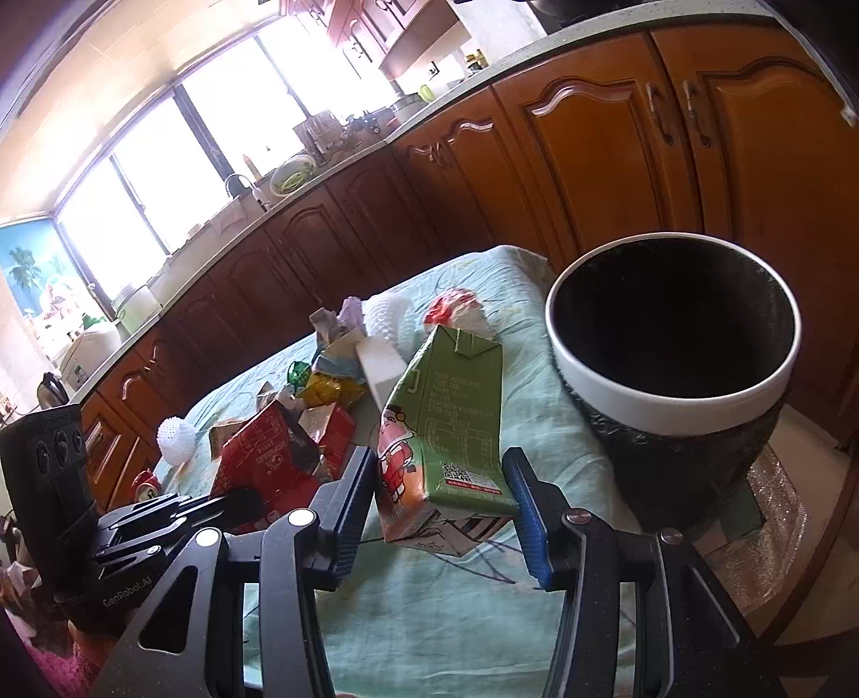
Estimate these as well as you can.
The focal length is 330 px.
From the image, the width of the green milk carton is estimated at 1.7 inches.
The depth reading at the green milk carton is 3.5 inches.
